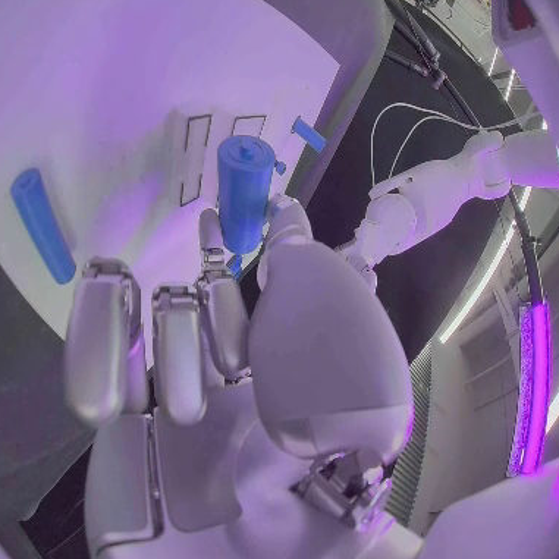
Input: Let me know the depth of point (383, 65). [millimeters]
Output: Approximately 456 millimeters.
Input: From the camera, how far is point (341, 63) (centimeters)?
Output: It's about 23.0 centimeters away.
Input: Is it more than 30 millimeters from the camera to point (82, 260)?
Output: yep
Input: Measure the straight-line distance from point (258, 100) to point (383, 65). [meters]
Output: I get 0.653 meters.
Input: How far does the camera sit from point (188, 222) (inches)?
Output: It's about 6.5 inches away.
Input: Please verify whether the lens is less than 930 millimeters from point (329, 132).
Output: yep
